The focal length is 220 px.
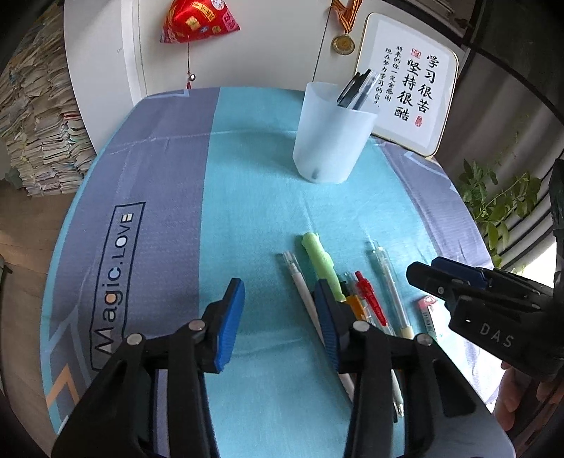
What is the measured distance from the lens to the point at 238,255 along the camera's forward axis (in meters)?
0.171

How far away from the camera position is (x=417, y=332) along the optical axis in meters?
0.152

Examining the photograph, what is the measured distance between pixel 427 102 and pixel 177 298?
1.464 feet

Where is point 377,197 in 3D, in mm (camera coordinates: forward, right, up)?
(236, 111, 39)

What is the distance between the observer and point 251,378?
0.398 feet

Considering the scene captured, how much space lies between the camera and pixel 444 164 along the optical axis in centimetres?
67.1

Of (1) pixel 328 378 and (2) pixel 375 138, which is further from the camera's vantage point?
(2) pixel 375 138

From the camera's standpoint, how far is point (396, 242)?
20.4 centimetres

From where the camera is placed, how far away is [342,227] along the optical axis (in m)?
0.203

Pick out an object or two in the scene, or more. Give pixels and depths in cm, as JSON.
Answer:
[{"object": "white pen", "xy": [302, 288], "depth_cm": 15.8}]

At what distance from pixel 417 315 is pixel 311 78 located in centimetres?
63.5

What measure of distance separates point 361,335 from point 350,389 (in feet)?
0.298

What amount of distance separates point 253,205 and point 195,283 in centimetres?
8.8

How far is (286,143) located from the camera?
262mm

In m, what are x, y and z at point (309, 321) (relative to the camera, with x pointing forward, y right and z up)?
(0.150, 0.019, -0.068)

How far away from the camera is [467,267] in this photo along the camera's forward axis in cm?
12.6

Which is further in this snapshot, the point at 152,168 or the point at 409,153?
the point at 409,153

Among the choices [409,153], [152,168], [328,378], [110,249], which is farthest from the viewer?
[409,153]
